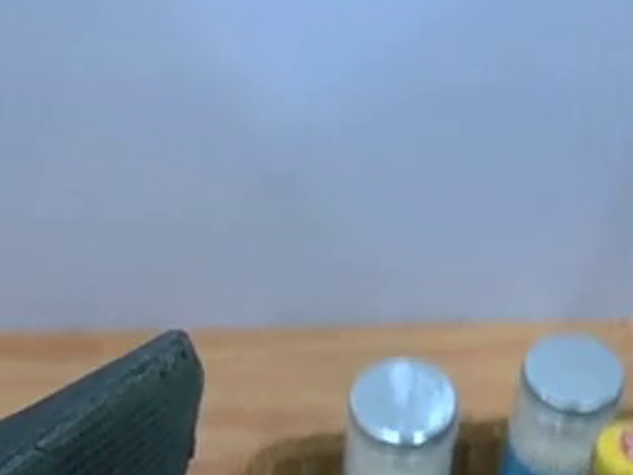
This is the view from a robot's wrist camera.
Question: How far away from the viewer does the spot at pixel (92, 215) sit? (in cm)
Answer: Looking through the camera, the spot at pixel (92, 215) is about 76.8 centimeters away.

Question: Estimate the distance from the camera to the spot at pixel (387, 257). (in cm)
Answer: The camera is separated from the spot at pixel (387, 257) by 79.8 centimeters.

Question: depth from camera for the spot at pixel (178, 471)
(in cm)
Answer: Looking through the camera, the spot at pixel (178, 471) is about 14.1 centimeters away.

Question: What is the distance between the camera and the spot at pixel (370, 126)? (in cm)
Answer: The spot at pixel (370, 126) lies at roughly 72.8 centimeters from the camera.

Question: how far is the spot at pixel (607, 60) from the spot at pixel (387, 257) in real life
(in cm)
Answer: From the spot at pixel (387, 257) to the spot at pixel (607, 60) it is 21.9 centimeters.

